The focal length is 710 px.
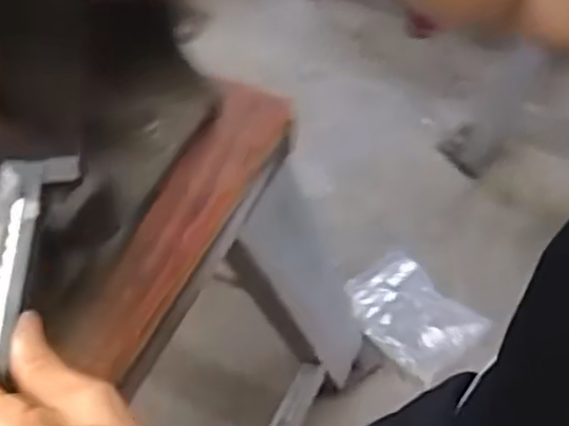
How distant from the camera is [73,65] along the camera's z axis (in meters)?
0.493

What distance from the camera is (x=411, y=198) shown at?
1.362m

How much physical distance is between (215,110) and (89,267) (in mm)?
167

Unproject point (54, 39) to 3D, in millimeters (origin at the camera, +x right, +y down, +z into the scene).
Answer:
(-155, -117, 474)

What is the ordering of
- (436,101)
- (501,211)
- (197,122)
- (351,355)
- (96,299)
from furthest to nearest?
1. (436,101)
2. (501,211)
3. (351,355)
4. (197,122)
5. (96,299)

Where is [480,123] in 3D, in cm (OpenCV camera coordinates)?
(39.6, -18.0, 144.0)

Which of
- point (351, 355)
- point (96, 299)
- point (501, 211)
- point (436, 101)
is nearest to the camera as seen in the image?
point (96, 299)

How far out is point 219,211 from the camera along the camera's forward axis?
0.542 meters

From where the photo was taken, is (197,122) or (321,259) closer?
(197,122)

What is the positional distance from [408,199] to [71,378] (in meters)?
1.113

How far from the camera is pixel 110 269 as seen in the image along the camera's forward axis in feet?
1.575

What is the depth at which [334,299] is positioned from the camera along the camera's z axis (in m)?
1.213

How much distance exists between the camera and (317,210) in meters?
1.334

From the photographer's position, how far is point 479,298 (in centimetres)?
121.9

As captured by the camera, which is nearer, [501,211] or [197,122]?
[197,122]

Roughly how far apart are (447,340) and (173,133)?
0.787 metres

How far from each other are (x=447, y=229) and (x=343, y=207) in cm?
19.5

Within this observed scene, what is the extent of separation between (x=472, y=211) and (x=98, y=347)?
3.228ft

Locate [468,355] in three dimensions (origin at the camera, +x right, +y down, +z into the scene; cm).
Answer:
(30.0, 23.4, 116.6)

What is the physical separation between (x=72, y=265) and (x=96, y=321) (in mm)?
40

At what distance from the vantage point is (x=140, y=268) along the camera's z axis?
1.621 ft

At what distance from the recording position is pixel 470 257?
49.76 inches

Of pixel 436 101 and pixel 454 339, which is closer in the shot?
pixel 454 339
